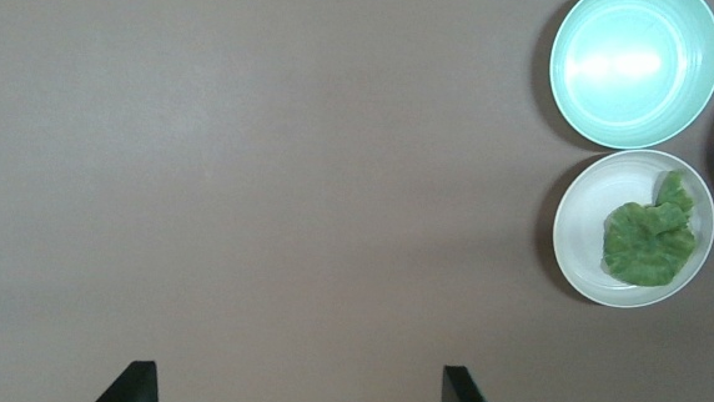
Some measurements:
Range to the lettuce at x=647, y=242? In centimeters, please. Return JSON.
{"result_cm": 60.3}
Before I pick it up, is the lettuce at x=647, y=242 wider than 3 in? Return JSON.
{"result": true}
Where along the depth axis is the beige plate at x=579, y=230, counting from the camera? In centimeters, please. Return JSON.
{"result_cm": 61.1}
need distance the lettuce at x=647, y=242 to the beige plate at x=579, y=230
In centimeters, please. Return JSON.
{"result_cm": 8.3}
